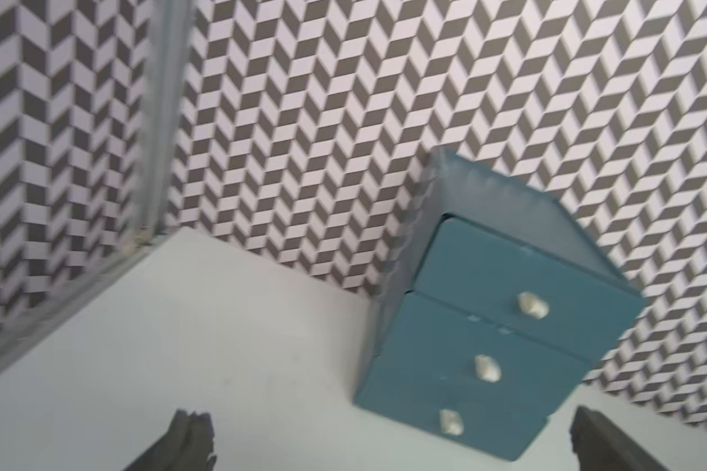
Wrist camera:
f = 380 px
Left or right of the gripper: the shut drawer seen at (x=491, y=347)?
right
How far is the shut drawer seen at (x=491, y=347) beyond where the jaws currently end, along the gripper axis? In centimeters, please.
18.7
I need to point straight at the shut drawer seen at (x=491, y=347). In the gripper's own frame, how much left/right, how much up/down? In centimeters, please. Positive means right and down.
[11.5, 17.8]
